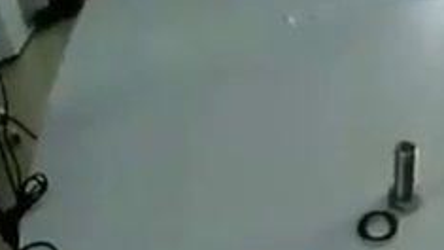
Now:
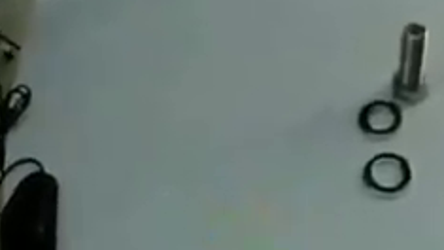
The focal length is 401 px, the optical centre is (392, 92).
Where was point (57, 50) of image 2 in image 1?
[73, 145]
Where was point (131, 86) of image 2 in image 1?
[145, 188]
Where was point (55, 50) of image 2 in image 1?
[71, 144]
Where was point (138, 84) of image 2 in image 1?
[152, 187]
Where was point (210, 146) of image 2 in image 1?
[220, 249]
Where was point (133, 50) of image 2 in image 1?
[146, 154]
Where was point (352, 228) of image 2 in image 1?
out of view
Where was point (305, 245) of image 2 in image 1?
out of view
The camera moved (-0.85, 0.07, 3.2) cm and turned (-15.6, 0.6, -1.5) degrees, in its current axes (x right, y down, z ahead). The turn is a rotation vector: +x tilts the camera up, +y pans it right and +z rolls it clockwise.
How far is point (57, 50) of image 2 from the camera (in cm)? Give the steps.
Match in image 1: (73, 145)
Lens distortion: too large to triangulate
Estimated depth ~ 35.8 cm
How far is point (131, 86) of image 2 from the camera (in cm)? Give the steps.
Match in image 1: (145, 188)
Lens distortion: too large to triangulate
Estimated depth ~ 33.0 cm
